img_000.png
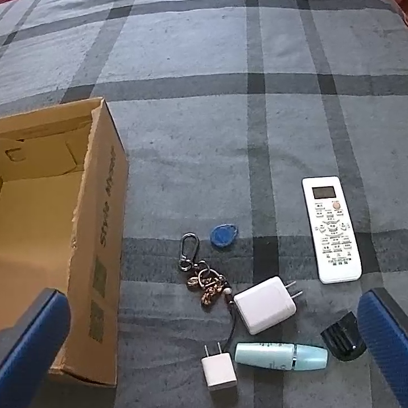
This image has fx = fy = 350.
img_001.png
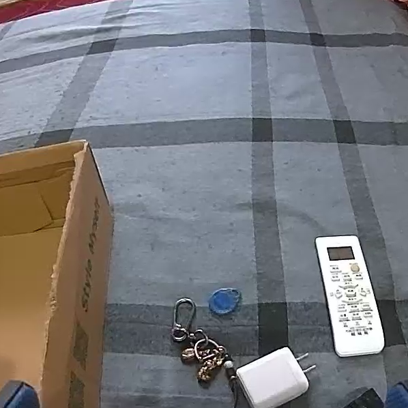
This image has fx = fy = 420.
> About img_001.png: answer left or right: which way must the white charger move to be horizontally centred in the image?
left
